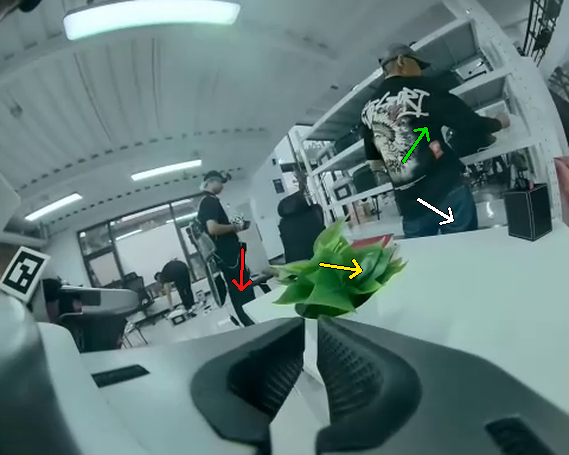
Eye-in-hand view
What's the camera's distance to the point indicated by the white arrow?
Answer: 0.593m
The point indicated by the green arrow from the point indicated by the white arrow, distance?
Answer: 0.429m
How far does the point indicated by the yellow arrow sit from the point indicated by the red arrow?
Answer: 1.683m
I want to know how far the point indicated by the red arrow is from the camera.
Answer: 1.696m
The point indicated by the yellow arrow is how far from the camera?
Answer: 0.191m
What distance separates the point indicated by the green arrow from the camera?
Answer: 0.569m
